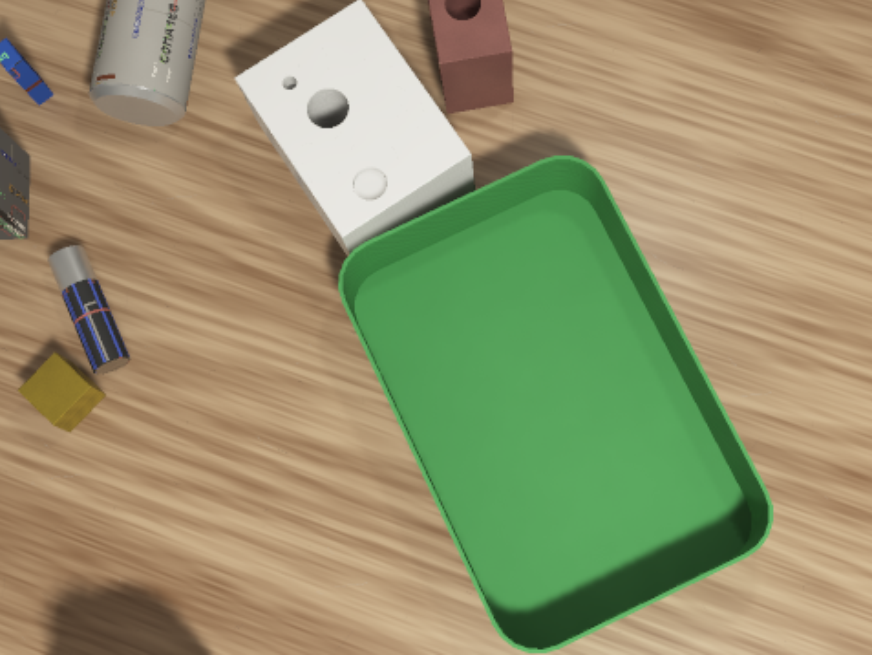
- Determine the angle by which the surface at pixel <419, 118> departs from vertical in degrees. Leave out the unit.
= 90
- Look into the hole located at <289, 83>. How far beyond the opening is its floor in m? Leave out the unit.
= 0.01
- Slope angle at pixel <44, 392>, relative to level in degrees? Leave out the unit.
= 0
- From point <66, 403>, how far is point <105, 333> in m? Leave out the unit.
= 0.04
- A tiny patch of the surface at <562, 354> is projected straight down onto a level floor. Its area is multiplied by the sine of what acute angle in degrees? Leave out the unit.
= 90
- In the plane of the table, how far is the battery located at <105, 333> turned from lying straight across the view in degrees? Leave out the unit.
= 65
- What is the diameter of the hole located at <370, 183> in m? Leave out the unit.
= 0.02
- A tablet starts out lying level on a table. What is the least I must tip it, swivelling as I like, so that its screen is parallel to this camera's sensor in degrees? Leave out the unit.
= 13
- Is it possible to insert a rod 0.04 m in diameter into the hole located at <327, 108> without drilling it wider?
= No
